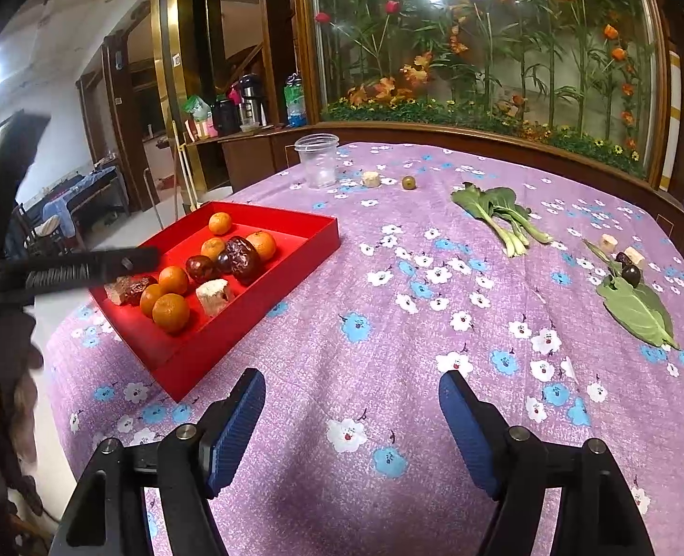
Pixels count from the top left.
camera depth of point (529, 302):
0.221 metres
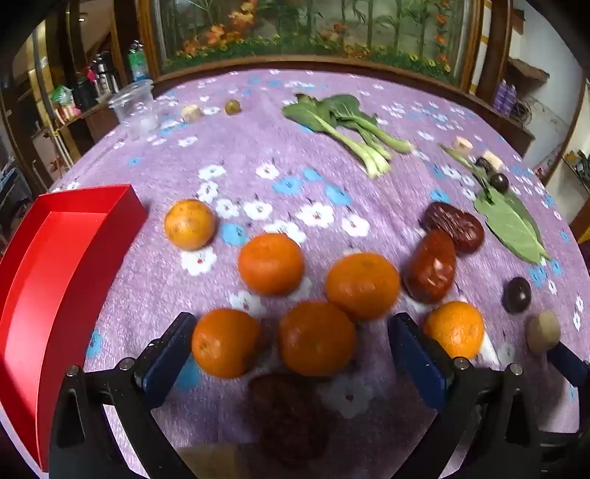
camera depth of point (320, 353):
0.083 metres
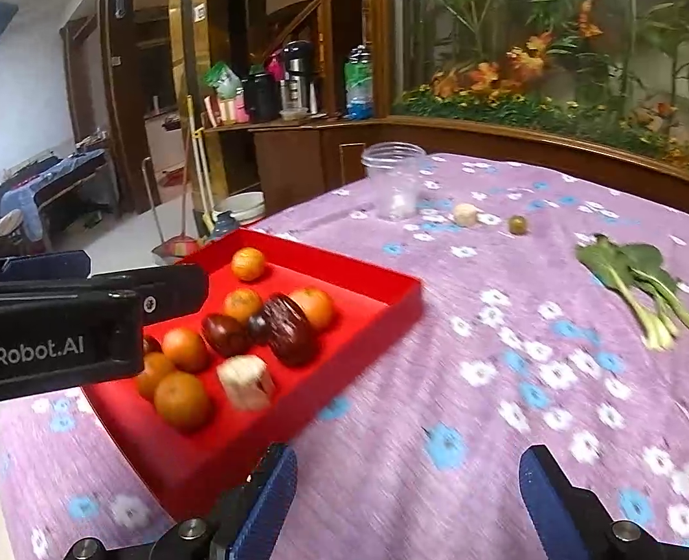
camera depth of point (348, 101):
1.529 metres
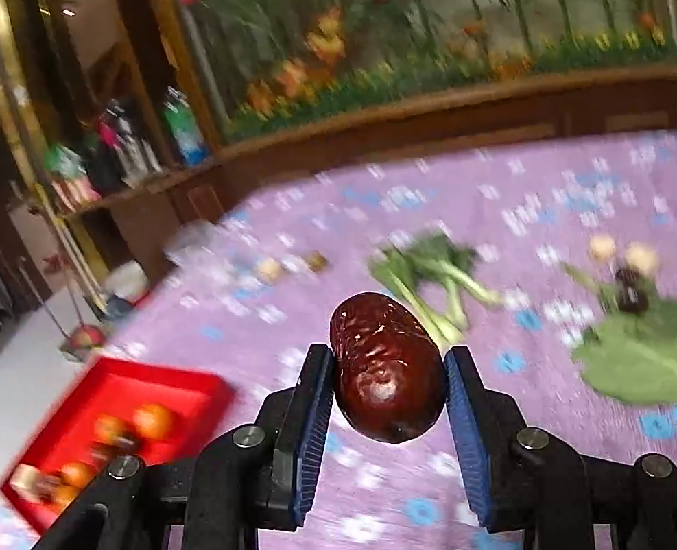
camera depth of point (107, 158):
1.647 metres
